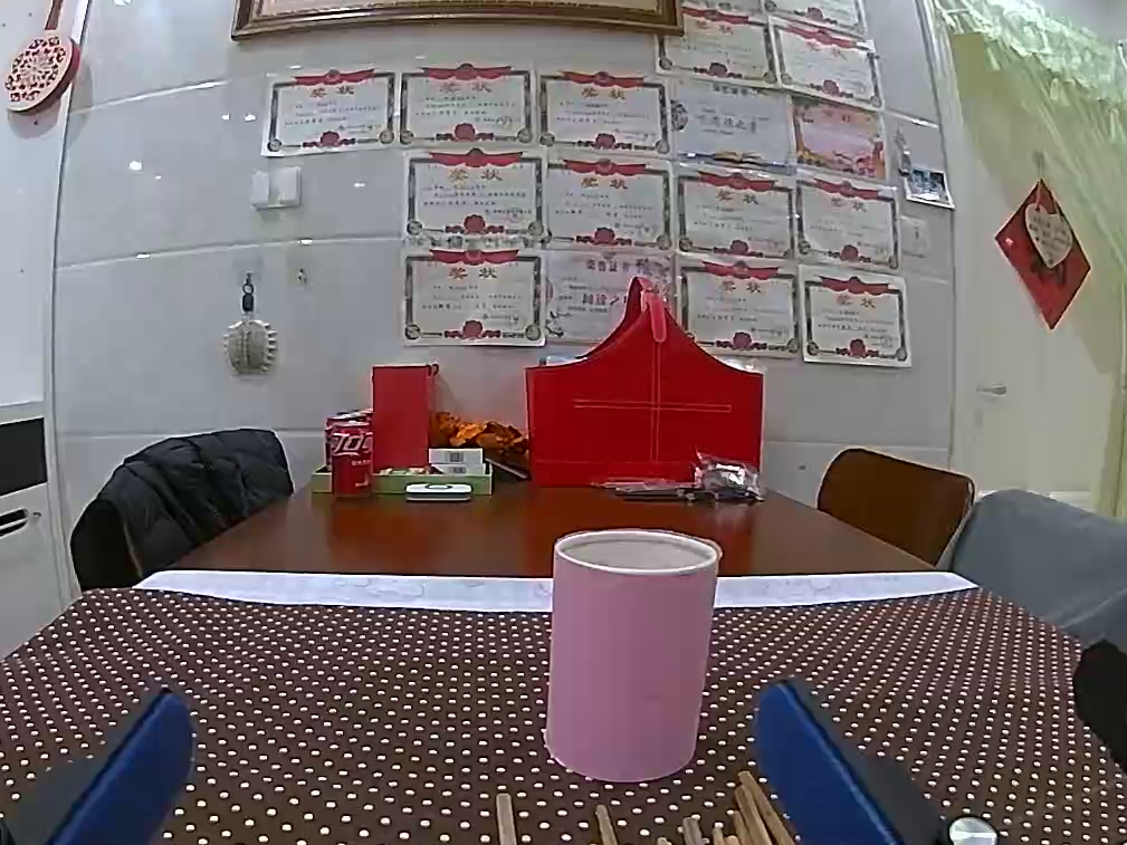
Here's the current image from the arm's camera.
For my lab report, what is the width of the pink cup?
Around 7.4 centimeters.
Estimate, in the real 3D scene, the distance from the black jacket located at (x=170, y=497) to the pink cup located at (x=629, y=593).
Around 71.5 centimeters.
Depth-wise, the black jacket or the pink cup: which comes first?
The pink cup.
